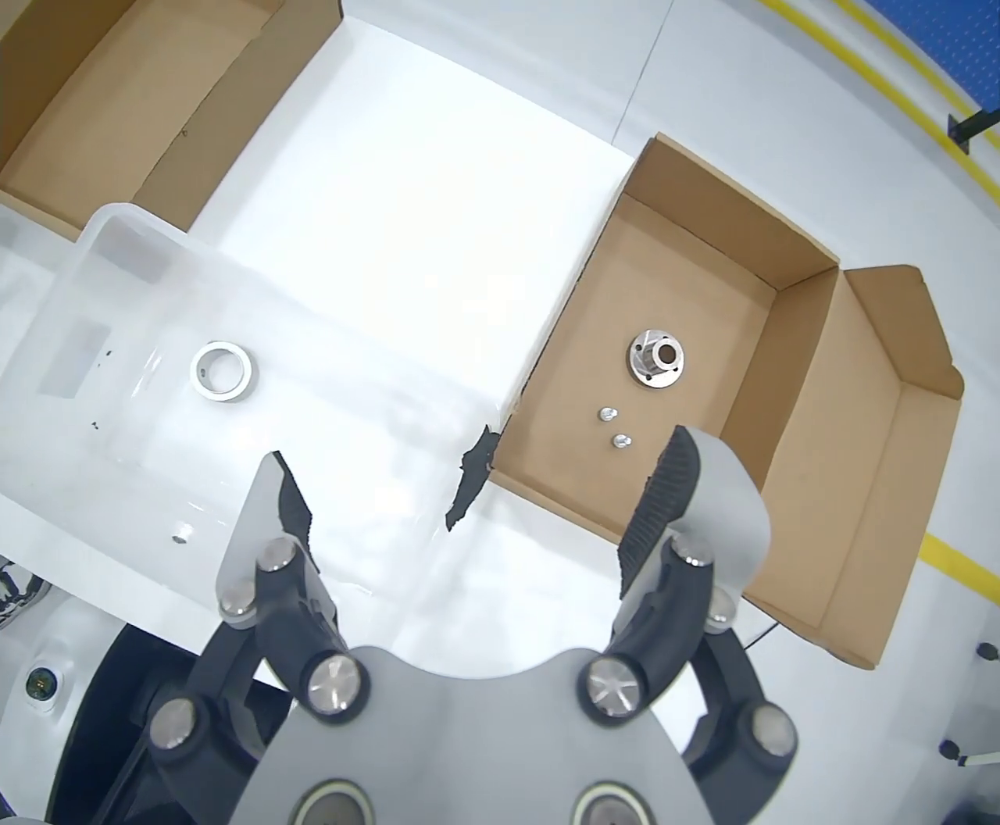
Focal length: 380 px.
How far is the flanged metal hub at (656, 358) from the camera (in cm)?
36.0
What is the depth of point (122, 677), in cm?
50.2
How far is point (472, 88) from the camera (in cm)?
36.9
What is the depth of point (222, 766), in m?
0.058
